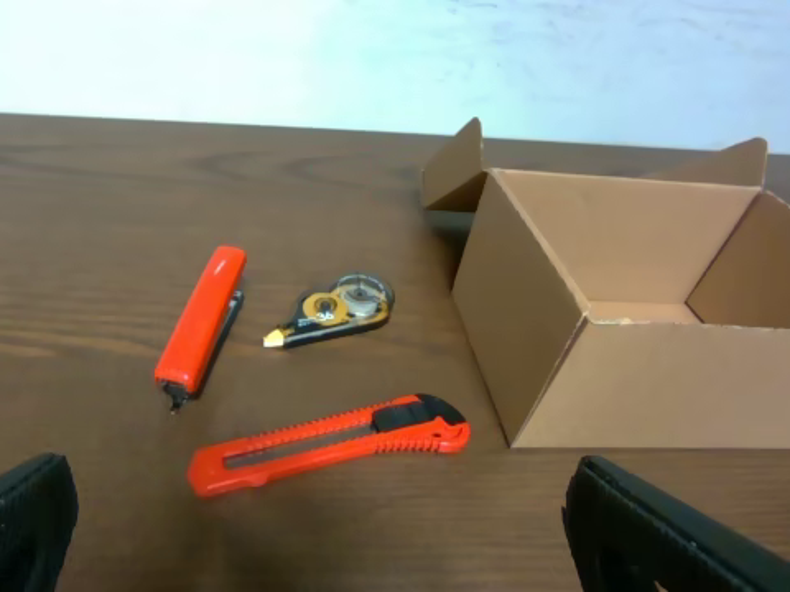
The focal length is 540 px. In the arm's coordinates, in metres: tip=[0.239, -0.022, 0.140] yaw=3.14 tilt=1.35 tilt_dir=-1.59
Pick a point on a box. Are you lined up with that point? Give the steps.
Box: pixel (647, 286)
Spot straight below the gripper: below the picture
Offset right in the picture ≈ 0.259 m
Offset up in the picture ≈ 0.259 m
Picture right, in the arm's axes = (cos(yaw), sin(yaw)) = (cos(3.14), sin(3.14)) = (-1.000, 0.002)
Picture up, in the arm's axes = (-sin(yaw), cos(yaw)) = (-0.002, -1.000)
Move = offset right · picture right + offset up · picture up = 0.259 · (-1.000, 0.002) + 0.259 · (-0.002, -1.000) = (-0.260, -0.258) m
Goal = tip + move = (0.239, -0.022) + (-0.260, -0.258) = (-0.021, -0.280) m
Distance to move = √((-0.260)² + (-0.258)²) = 0.366 m
Lined up (within 0.02 m)? 0.366 ≥ 0.02, so no
